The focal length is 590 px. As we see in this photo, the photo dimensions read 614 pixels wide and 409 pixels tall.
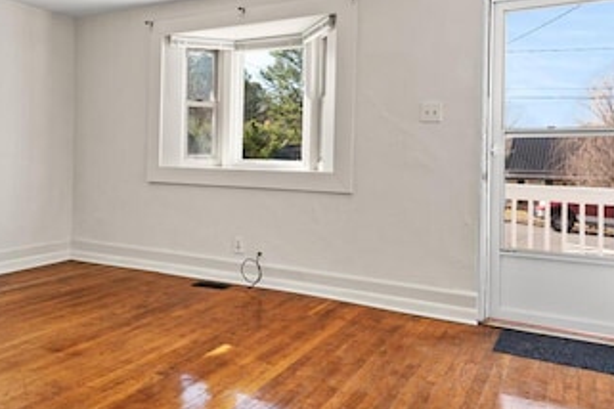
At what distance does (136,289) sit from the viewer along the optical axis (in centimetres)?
435

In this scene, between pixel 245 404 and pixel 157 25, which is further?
pixel 157 25

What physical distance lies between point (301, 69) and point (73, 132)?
2303 millimetres

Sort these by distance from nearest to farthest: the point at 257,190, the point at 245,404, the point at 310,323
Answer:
1. the point at 245,404
2. the point at 310,323
3. the point at 257,190

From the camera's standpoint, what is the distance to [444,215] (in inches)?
159

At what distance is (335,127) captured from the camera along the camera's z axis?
14.2ft

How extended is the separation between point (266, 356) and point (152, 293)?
4.93ft

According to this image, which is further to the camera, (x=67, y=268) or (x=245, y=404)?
(x=67, y=268)

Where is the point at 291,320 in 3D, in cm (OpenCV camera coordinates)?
(-12, 72, 378)

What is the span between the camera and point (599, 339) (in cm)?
374

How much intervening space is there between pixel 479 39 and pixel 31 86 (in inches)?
144

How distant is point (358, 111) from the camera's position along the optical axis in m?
4.24

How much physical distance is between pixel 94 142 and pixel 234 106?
1.40 metres

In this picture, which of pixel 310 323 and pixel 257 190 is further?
pixel 257 190

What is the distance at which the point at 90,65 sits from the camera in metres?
5.23

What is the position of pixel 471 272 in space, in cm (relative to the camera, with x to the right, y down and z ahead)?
(100, 41, 399)

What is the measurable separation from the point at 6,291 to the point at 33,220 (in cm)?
109

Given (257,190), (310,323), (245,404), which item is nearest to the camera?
(245,404)

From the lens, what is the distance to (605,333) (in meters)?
3.83

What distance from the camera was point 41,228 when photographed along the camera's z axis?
510 centimetres

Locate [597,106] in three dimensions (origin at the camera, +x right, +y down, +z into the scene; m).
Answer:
(1.66, -0.59, 3.75)

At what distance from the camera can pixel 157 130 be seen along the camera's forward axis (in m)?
4.98

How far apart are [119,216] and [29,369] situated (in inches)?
106
